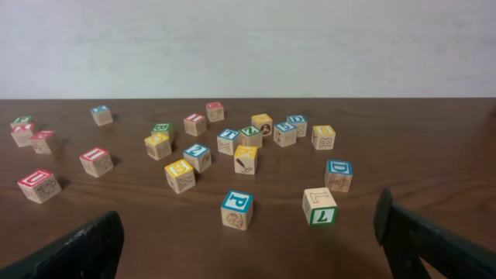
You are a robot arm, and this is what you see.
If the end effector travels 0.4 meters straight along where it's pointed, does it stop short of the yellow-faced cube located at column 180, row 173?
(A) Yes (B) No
B
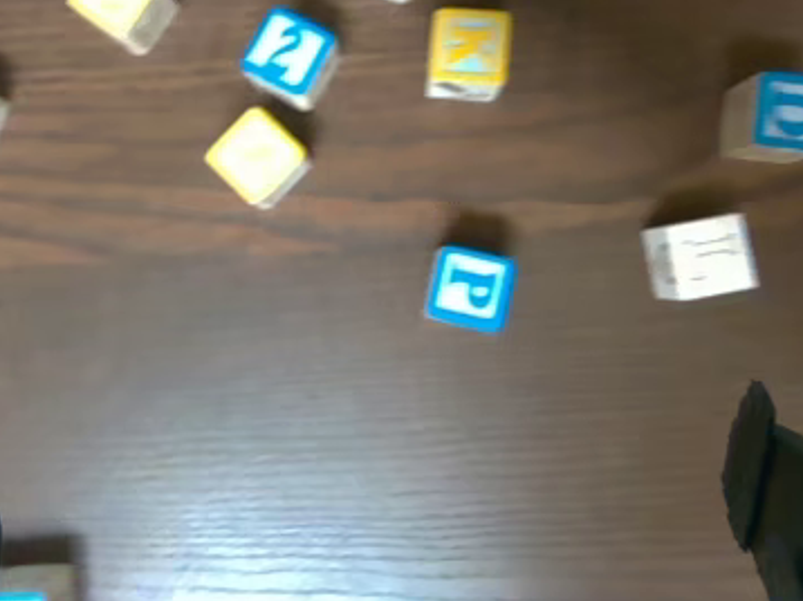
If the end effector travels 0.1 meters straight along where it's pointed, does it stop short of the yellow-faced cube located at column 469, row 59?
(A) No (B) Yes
B
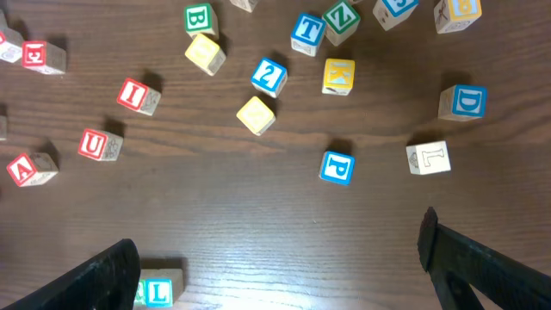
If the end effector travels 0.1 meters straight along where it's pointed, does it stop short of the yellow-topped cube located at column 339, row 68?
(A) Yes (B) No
A
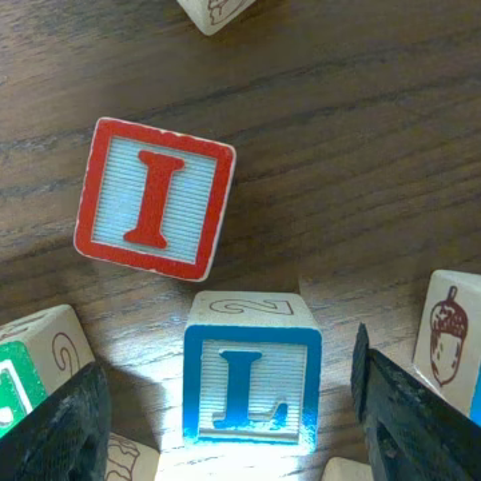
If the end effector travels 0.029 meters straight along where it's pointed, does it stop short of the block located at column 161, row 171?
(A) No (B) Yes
A
